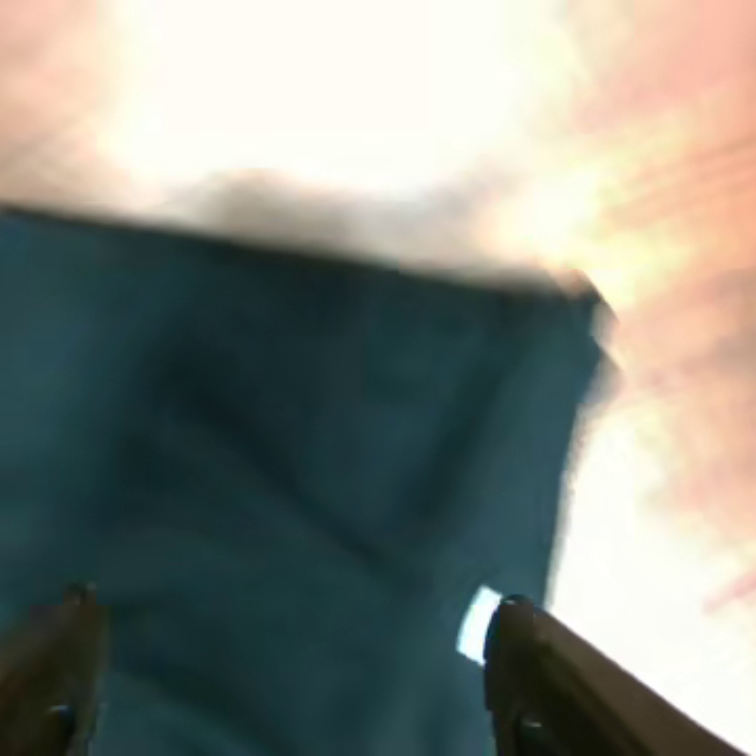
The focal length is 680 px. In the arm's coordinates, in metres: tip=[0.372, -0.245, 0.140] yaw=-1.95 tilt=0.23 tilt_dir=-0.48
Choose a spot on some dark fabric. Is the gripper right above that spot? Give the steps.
Dark fabric: pixel (248, 433)
Where the gripper would land: (288, 379)
Offset right in the picture ≈ -0.014 m
Offset up in the picture ≈ -0.019 m
Picture right, in the arm's axes = (cos(yaw), sin(yaw)) = (cos(-1.95), sin(-1.95)) = (-0.370, -0.929)
Picture up, in the arm's axes = (-sin(yaw), cos(yaw)) = (0.929, -0.370)
Move = offset right × picture right + offset up × picture up = -0.014 × (-0.370, -0.929) + (-0.019) × (0.929, -0.370) = (-0.012, 0.020) m
New position = tip + move = (0.372, -0.245) + (-0.012, 0.020) = (0.360, -0.225) m
Length of the move = √((-0.012)² + 0.020²) = 0.023 m
Lined up (within 0.02 m)? 0.023 ≥ 0.02, so no
